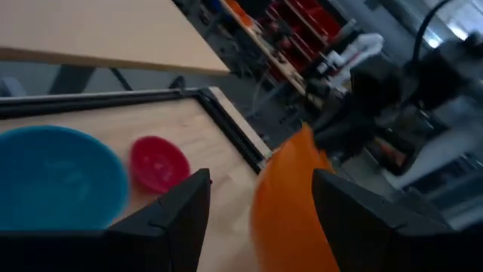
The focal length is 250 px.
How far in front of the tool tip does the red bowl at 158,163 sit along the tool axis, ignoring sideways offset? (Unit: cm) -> approx. 31.2 centimeters
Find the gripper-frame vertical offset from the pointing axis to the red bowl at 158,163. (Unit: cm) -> down: 14.3 centimeters
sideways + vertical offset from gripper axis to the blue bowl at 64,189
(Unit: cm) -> left: 25.2 centimeters / down: 12.0 centimeters
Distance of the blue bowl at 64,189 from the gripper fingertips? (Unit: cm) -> approx. 33.5 centimeters
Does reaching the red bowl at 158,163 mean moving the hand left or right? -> left
